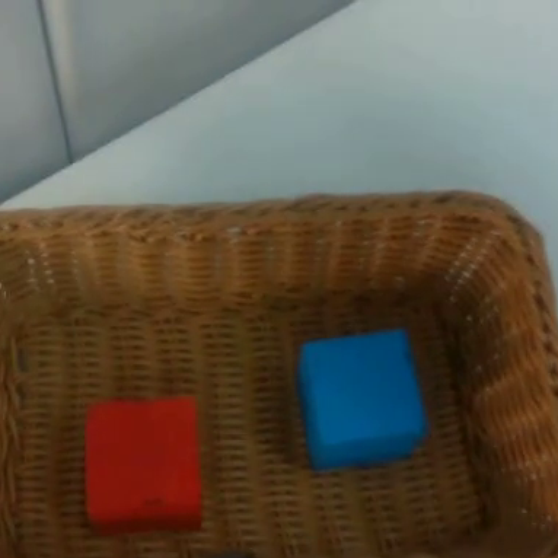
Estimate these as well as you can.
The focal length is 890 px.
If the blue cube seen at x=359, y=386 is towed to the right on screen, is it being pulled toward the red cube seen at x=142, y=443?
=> No
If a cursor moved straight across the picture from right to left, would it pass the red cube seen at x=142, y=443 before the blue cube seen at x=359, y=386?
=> No
